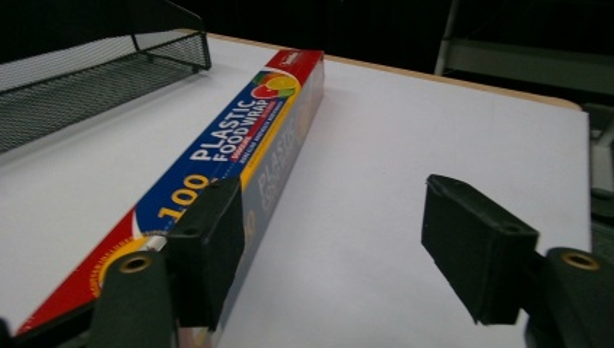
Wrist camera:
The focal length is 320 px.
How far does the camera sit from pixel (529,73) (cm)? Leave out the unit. 171.0
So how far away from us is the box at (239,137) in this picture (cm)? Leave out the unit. 21.4
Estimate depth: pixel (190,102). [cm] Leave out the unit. 38.6
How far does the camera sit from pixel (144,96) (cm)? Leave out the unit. 40.0
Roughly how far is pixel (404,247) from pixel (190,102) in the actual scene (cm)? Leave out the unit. 30.4
